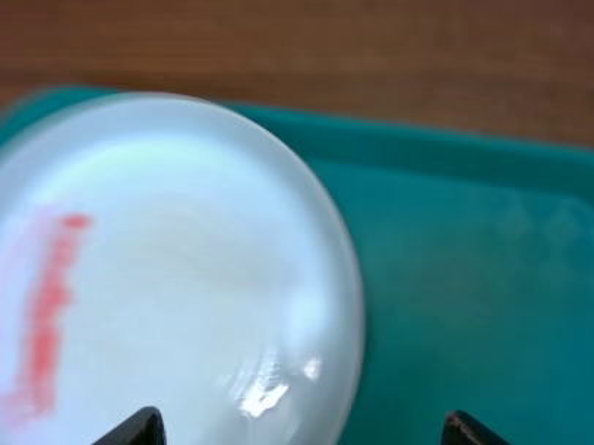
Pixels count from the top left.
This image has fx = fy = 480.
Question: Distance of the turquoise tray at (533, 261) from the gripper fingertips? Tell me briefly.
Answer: About 12.3 centimetres.

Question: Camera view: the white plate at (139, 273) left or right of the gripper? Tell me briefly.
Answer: That's left.

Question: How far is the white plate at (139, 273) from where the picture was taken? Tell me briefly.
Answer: Roughly 19.7 centimetres from the viewpoint.

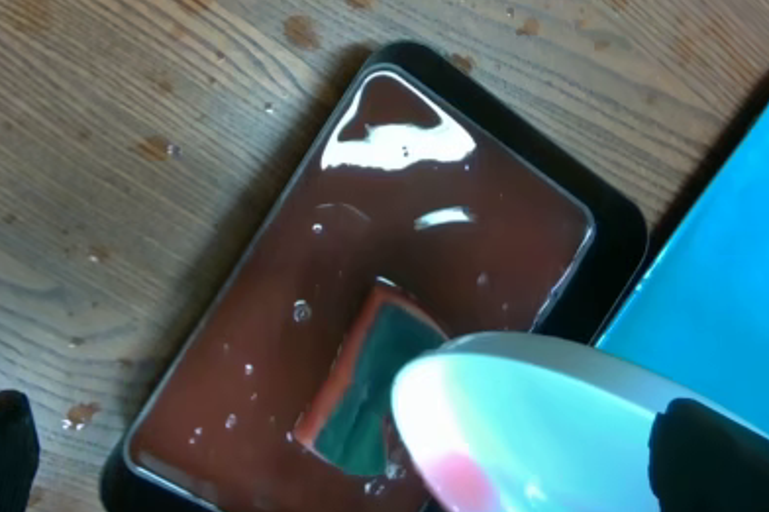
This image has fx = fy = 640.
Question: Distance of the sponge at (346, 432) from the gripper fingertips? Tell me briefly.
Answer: About 26.6 centimetres.

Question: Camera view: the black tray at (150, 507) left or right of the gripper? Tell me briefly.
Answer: That's left.

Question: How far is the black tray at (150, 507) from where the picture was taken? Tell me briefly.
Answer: Roughly 32.2 centimetres from the viewpoint.

